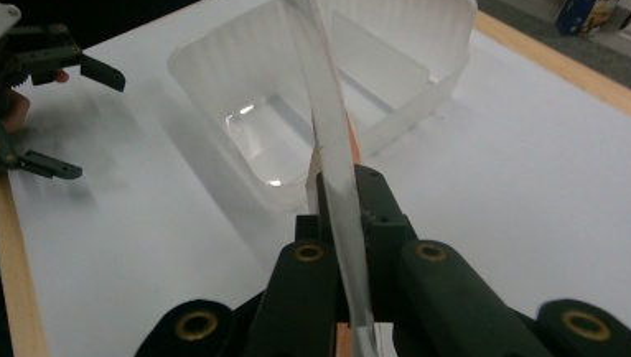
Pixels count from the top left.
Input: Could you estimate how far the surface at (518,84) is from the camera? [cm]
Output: 36
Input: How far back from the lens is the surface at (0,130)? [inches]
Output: 11
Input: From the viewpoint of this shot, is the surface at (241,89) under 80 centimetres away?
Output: yes
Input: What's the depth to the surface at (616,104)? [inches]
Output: 14
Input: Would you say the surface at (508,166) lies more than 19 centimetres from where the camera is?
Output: yes
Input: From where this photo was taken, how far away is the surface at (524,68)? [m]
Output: 0.37
